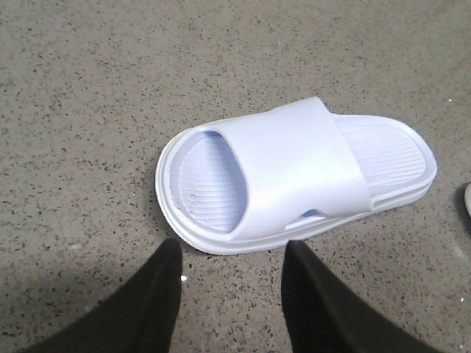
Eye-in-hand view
How wide is the slipper seen at (x=255, y=182) where the fingers would close on it?
Approx. 9.1 cm.
